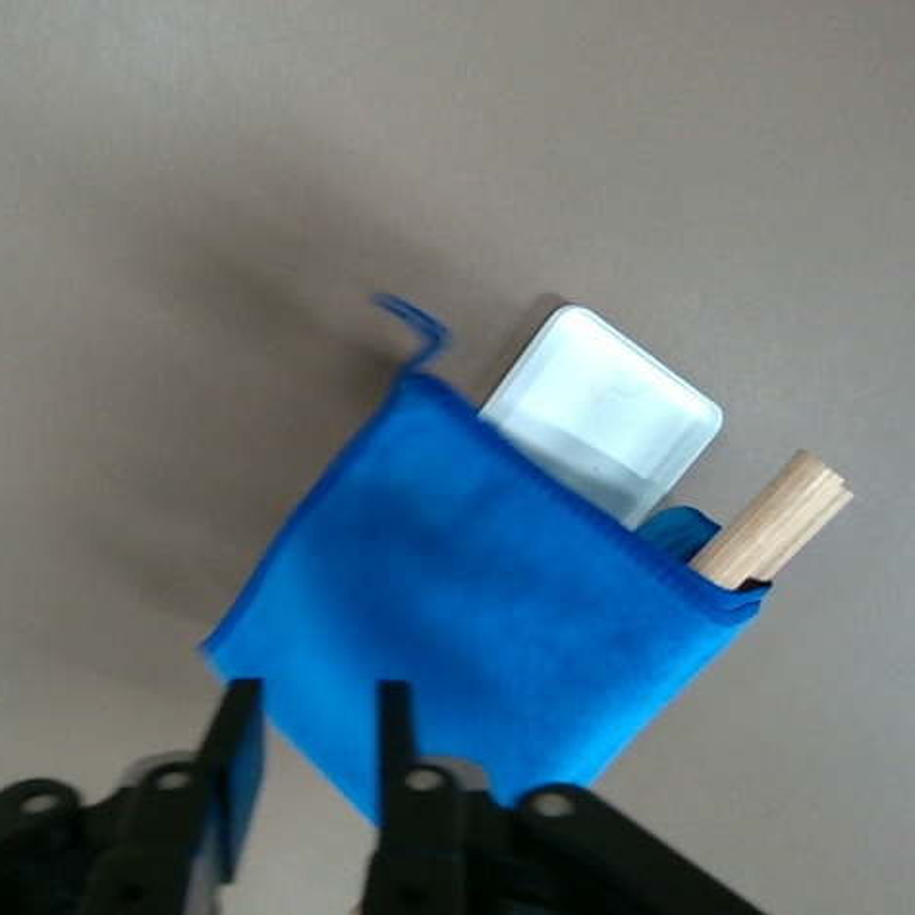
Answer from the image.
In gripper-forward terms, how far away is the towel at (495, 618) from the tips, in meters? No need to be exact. 0.10 meters.
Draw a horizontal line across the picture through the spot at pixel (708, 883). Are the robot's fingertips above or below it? Above.
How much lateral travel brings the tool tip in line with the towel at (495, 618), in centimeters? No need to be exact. Right by 6 centimeters.
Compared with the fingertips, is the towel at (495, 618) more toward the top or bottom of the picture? Top.
